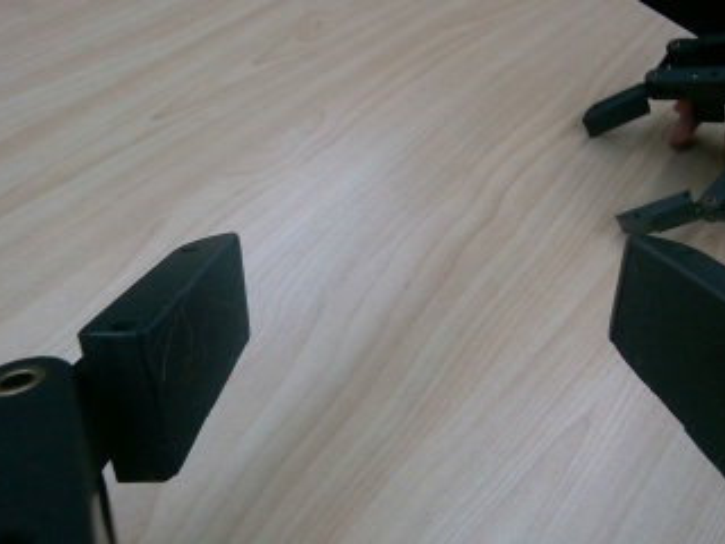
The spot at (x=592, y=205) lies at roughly 300 millimeters from the camera.
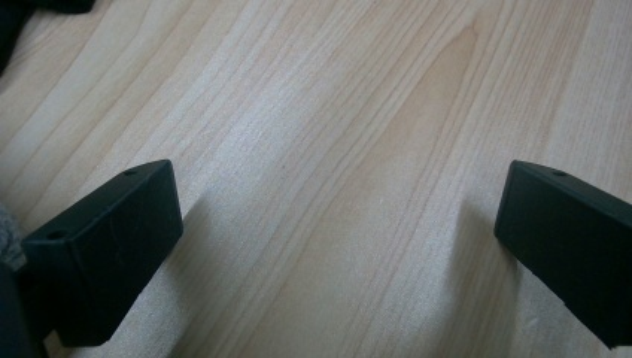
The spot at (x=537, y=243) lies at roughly 75 millimeters from the camera.
